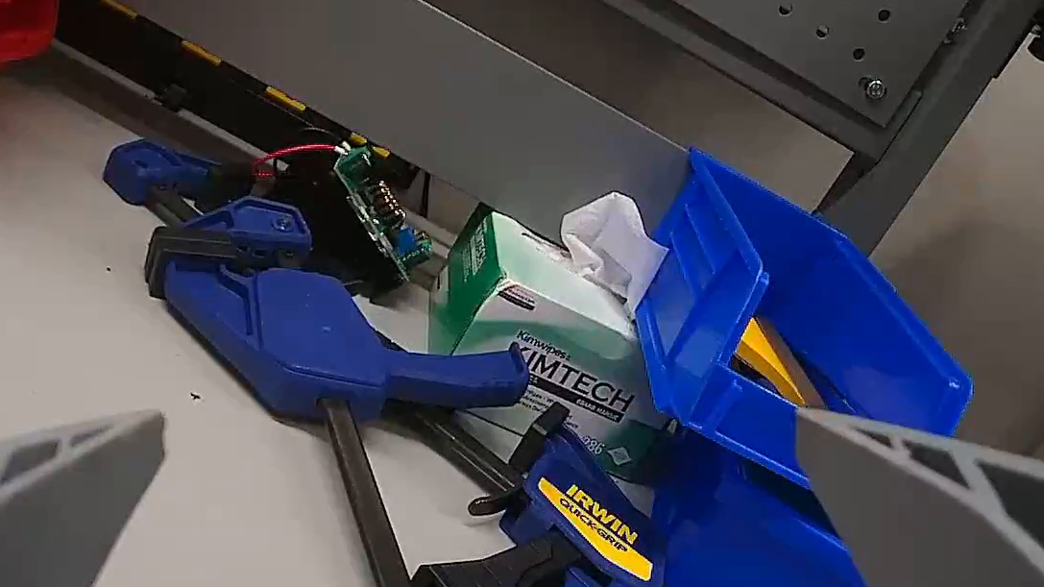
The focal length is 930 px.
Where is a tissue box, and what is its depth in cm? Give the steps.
Position in the image: (511, 283)
Opposite edges: (510, 434), (587, 281)
Span in the image = sqrt((587 - 510)^2 + (434 - 281)^2) = 171 px
Physical span ≈ 8.4 cm
Depth = focal length * physical span / span in the image = 930 * 8.4 / 171 = 45.7 cm
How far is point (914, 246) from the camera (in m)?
0.68
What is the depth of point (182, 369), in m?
0.38
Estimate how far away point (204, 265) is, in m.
0.42
